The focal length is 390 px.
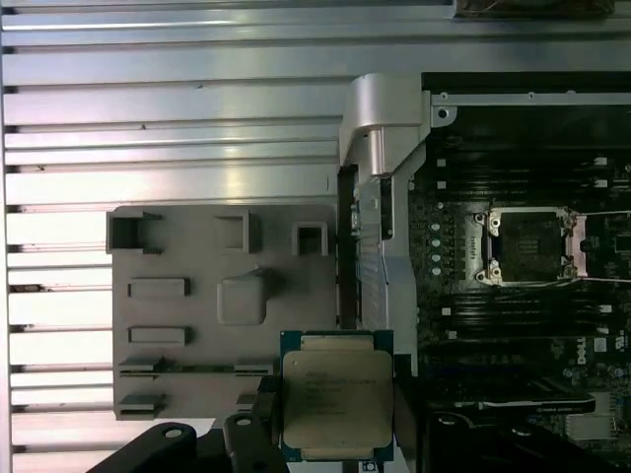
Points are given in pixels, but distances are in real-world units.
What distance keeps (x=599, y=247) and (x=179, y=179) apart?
1.358 feet

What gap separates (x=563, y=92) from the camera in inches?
8.70

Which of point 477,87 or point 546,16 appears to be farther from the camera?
point 546,16

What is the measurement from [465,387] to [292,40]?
0.364 metres

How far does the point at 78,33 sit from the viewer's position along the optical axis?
387mm

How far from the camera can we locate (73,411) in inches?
15.17

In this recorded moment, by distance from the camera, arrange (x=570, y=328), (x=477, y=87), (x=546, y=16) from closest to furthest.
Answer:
(x=477, y=87), (x=570, y=328), (x=546, y=16)

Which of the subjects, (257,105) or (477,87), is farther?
(257,105)

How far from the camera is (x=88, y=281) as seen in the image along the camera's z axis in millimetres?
386

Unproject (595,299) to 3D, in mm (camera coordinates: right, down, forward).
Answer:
(268, 54, 368)

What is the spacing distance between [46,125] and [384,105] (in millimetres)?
353

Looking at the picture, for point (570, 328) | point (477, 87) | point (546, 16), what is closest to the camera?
point (477, 87)

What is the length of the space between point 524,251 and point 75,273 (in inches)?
17.24

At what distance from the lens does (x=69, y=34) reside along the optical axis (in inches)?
15.24

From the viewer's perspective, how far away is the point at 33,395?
15.17 inches

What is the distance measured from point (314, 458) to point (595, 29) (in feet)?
1.575

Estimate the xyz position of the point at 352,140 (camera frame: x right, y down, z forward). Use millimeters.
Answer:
(25, -65, 250)

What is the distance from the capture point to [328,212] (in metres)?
0.383

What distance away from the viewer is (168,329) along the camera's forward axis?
36.8 centimetres

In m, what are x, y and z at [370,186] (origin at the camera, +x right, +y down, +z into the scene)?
(0.035, -0.034, 0.242)

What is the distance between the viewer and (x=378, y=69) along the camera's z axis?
1.272 ft

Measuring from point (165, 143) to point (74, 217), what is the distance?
0.116 m
